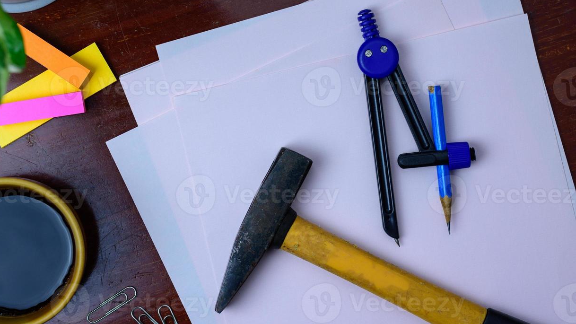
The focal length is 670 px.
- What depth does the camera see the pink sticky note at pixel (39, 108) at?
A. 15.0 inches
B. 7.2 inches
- A
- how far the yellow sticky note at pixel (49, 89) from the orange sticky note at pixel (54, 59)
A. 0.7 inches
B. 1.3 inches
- A
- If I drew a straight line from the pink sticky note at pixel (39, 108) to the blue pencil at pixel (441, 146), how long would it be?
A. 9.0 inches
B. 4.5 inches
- A
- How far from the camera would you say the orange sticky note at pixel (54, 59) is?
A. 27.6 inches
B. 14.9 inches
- B
